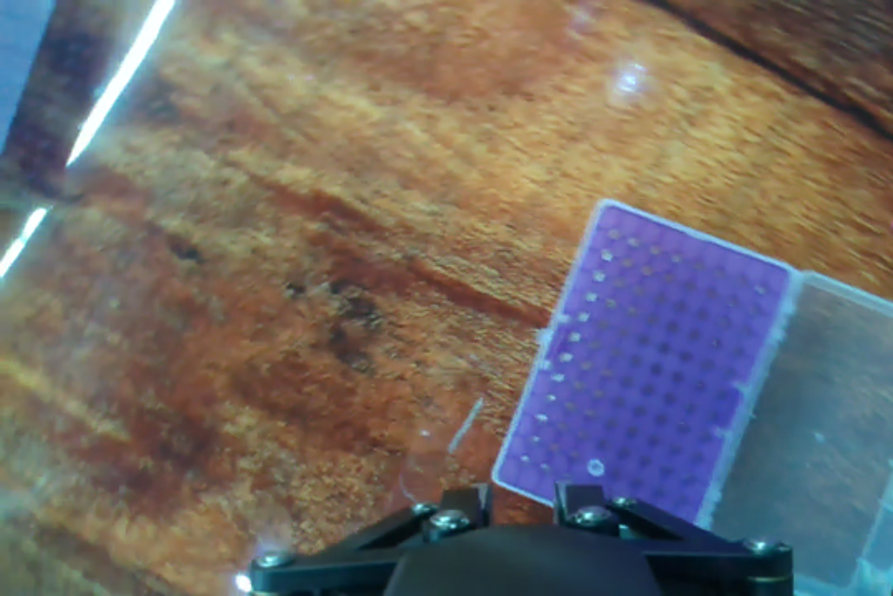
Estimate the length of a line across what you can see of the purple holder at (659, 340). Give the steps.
Real size ≈ 8.7 cm
Edges: (542, 336), (749, 416)
Size in pixels = √((749 − 542)² + (416 − 336)²) = 222 px
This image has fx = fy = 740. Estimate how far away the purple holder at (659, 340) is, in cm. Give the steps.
Depth = focal length × real size ÷ size in pixels = 740 × 8.7 ÷ 222 = 29.0 cm
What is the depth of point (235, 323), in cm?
35.5
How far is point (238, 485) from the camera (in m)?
0.354
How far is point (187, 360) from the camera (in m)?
0.357
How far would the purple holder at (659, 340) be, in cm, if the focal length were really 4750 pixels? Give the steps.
Depth = focal length × real size ÷ size in pixels = 4750 × 8.7 ÷ 222 = 186.1 cm
